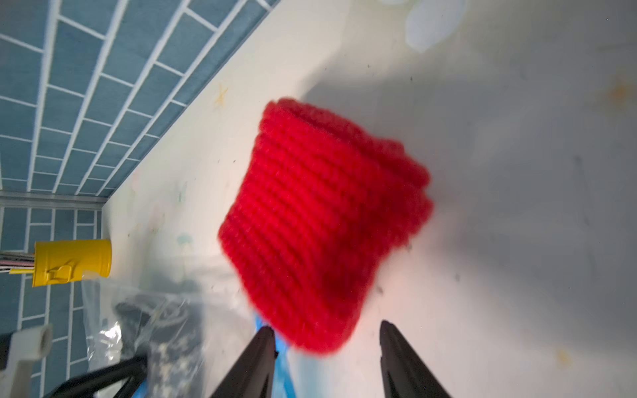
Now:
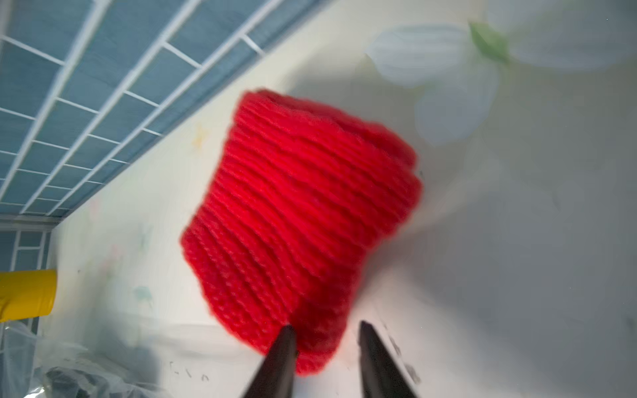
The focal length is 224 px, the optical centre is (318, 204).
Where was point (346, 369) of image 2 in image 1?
hidden
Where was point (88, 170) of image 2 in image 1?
[127, 147]
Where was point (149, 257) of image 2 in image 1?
[187, 208]
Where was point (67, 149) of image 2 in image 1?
[109, 126]
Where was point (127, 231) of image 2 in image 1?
[166, 192]
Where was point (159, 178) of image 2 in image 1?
[188, 141]
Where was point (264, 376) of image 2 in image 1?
on the gripper
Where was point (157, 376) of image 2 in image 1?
[202, 296]
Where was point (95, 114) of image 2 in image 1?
[131, 88]
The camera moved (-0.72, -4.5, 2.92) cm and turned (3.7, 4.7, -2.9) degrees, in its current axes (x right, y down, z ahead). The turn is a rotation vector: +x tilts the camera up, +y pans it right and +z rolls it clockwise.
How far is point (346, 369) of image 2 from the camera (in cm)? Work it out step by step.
In image 1: hidden, so can't triangulate
Depth ≈ 12.5 cm
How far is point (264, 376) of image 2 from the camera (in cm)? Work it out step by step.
In image 1: it moves with the camera, so can't triangulate
Depth ≈ 6.8 cm
